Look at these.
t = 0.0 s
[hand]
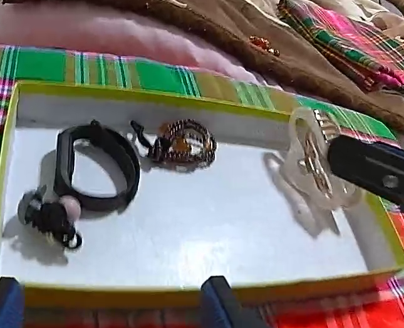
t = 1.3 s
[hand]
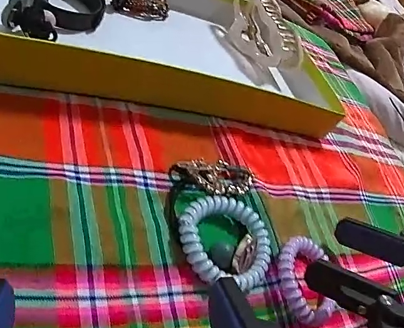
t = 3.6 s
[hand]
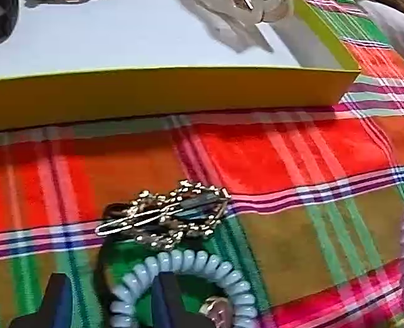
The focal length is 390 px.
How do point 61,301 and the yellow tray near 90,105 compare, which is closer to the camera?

point 61,301

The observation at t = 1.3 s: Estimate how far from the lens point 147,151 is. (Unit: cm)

20.9

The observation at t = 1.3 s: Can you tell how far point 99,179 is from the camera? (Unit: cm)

18.1

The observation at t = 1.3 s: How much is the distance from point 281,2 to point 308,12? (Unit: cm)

7.9

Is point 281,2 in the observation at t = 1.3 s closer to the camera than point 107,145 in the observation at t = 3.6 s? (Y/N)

N

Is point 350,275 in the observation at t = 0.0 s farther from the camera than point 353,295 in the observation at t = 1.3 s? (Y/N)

Y

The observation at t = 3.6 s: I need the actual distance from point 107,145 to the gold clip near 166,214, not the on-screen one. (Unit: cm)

4.4

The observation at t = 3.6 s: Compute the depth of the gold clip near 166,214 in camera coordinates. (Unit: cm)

15.1

